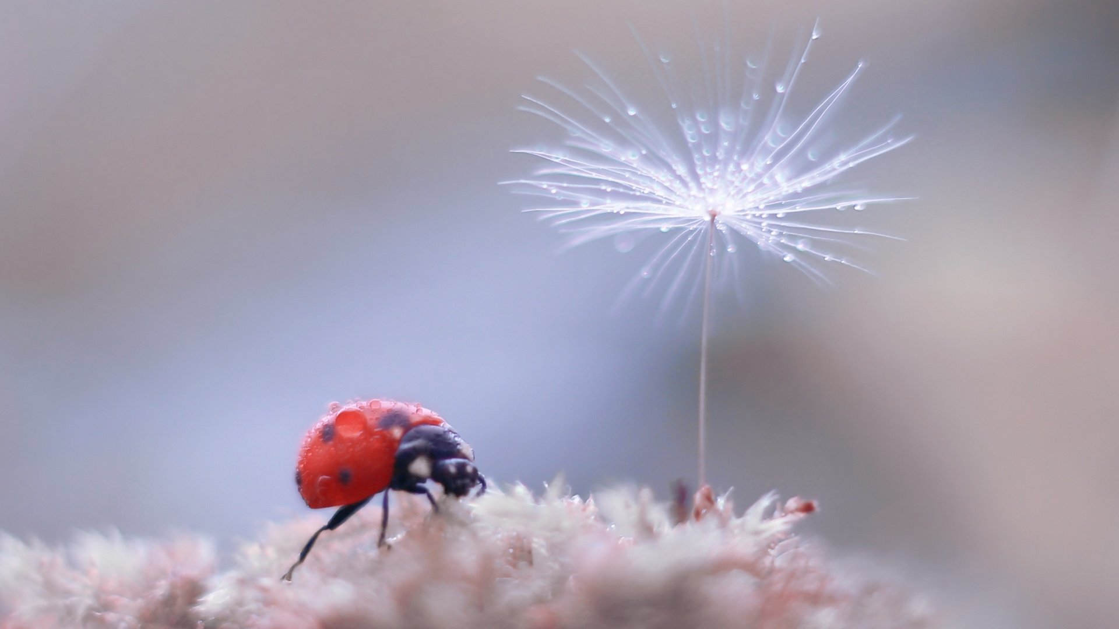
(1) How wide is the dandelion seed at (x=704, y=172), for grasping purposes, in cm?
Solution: Approximately 1.6 cm
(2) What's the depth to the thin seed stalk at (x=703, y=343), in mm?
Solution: Approximately 30 mm
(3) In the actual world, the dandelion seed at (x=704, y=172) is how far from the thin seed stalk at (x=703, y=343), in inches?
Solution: Approximately 0.3 in
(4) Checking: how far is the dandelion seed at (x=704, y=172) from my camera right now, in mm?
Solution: Approximately 35 mm
